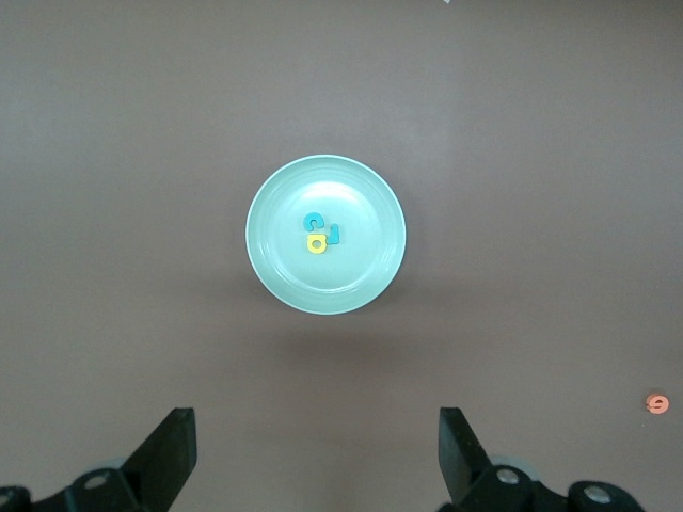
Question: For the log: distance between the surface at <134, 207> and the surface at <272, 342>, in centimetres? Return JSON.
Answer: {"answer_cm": 25.3}

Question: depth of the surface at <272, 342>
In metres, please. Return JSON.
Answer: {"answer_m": 0.558}

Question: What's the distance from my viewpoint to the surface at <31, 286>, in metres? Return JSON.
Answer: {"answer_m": 0.554}

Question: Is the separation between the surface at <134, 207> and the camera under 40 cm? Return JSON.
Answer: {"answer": false}

